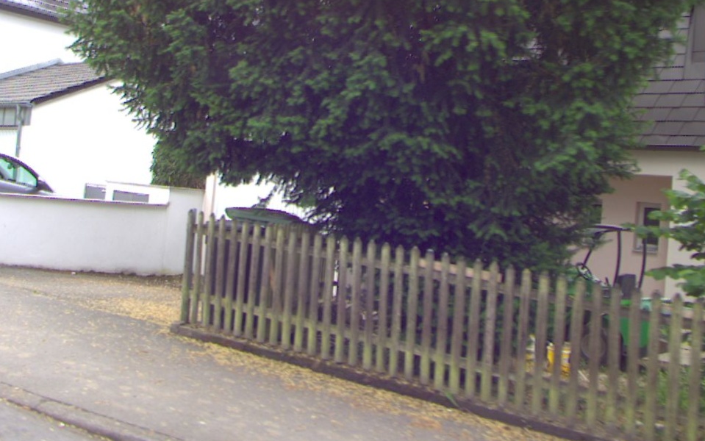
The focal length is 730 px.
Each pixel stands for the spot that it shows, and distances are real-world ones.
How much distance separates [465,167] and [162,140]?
2886mm

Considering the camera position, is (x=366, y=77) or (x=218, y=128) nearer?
(x=366, y=77)

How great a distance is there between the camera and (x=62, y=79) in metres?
16.7

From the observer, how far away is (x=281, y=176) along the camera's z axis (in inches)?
264

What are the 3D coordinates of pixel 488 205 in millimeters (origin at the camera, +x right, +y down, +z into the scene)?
(1129, -127, 6152)

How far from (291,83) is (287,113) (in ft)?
0.76

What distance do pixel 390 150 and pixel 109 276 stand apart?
719 centimetres

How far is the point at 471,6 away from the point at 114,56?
9.72 ft

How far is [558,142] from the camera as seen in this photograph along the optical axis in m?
5.50

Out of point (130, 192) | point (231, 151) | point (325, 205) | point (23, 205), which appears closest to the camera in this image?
point (231, 151)

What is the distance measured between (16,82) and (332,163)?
49.0 ft

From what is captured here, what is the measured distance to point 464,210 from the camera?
6518 millimetres

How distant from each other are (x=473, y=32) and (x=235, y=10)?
72.6 inches

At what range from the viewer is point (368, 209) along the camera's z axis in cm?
730

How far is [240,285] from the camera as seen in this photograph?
5989 millimetres

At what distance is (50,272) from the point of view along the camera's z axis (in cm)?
1014

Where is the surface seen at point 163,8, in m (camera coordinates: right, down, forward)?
(-1.55, -1.68, 5.80)

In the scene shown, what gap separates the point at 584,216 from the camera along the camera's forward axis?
801 cm

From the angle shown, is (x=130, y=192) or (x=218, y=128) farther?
(x=130, y=192)

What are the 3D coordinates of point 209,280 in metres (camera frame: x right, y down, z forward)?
(-1.22, 0.49, 6.14)

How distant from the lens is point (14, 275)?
916 cm

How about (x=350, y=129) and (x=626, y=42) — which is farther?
(x=350, y=129)

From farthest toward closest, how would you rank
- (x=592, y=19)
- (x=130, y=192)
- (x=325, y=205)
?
1. (x=130, y=192)
2. (x=325, y=205)
3. (x=592, y=19)
